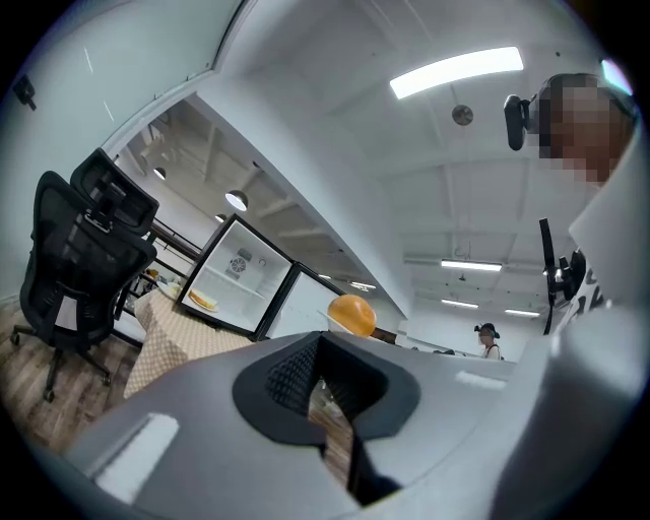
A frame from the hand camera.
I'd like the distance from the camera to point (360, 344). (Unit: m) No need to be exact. Roughly 0.09 m from the viewpoint.
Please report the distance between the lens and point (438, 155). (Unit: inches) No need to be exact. Roughly 72 in from the viewpoint.
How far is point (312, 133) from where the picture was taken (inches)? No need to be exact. Maybe 68 in.
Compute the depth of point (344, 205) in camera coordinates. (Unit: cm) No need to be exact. I'd say 230 cm.
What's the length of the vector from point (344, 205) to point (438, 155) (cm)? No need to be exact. Estimated: 176 cm.
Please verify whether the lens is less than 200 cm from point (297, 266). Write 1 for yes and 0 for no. 1
